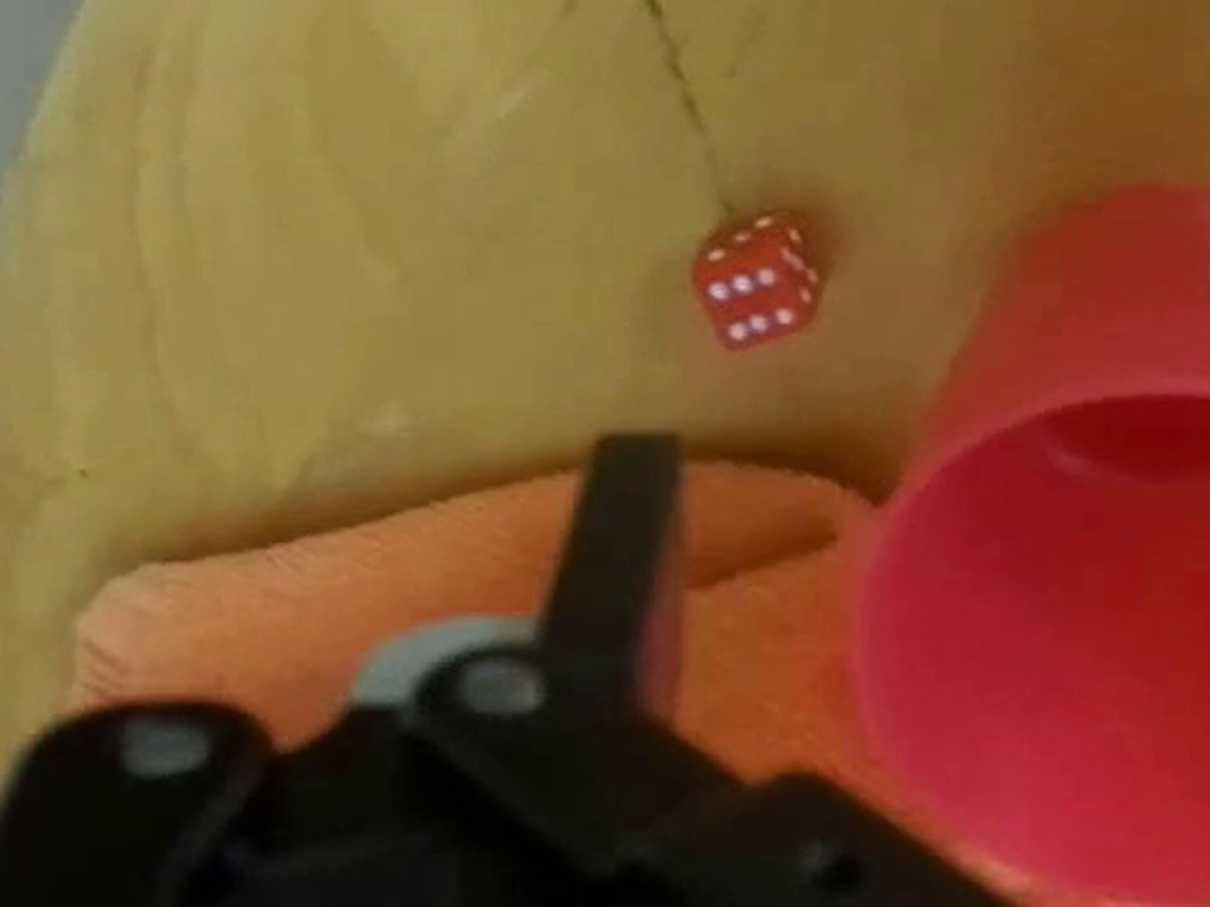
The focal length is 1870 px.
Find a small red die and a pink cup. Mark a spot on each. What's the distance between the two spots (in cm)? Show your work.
Small red die: at (755, 271), depth ~ 28.5 cm
Pink cup: at (1175, 602), depth ~ 27.6 cm
Difference across the image ~ 7.9 cm
Depth difference = 28.5 - 27.6 = 0.9 cm
Distance = sqrt(difference across the image**2 + depth difference**2) = sqrt(7.9**2 + 0.9**2) = 8.0 cm
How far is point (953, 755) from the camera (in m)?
0.24
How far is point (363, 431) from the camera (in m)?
0.33
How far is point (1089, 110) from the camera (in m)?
0.28
